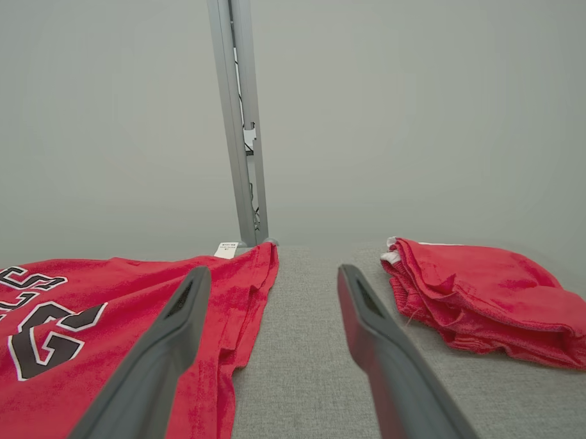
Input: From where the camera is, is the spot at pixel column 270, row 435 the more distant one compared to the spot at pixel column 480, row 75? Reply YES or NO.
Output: NO
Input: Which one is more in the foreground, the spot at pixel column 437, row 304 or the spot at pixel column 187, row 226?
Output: It looks like the spot at pixel column 437, row 304 is nearer.
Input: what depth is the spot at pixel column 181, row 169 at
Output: The depth is 67.1 cm.
